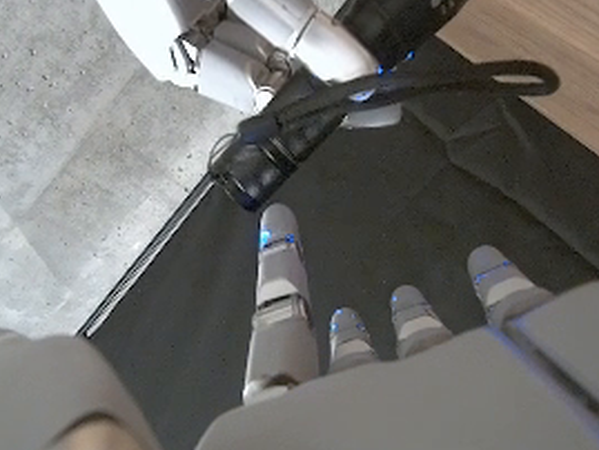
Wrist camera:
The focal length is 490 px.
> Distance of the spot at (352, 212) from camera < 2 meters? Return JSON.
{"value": true}
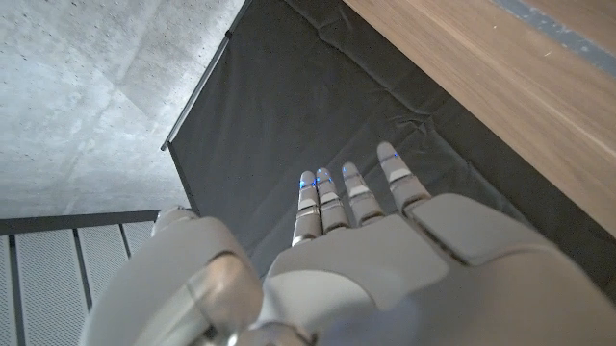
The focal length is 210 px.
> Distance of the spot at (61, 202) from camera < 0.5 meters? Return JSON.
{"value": false}
